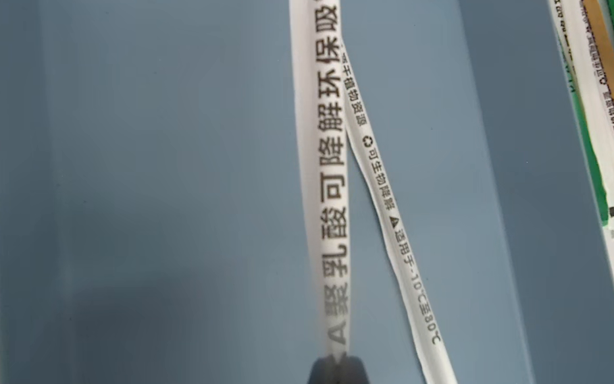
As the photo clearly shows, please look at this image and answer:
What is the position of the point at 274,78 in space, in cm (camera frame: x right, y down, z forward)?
(-1.1, -3.9, 15.6)

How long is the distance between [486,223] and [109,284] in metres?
0.148

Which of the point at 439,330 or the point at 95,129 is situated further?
the point at 439,330

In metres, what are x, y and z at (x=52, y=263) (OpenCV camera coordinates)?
(-0.066, 0.017, 0.125)

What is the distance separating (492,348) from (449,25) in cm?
13.4

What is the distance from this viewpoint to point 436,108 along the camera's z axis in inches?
7.34

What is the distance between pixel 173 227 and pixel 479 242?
12.5 centimetres

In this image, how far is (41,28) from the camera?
0.130 metres

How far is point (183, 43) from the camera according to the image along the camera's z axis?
14.6cm

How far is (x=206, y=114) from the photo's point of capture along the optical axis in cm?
14.6

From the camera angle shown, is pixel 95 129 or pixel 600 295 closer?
pixel 95 129

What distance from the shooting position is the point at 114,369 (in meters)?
0.132

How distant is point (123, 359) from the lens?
0.133 m

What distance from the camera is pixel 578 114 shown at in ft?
0.734

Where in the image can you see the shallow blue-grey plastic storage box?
(8, 161)

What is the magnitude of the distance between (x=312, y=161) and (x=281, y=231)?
0.061 metres

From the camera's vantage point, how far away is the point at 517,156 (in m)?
0.186

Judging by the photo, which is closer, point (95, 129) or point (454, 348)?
point (95, 129)
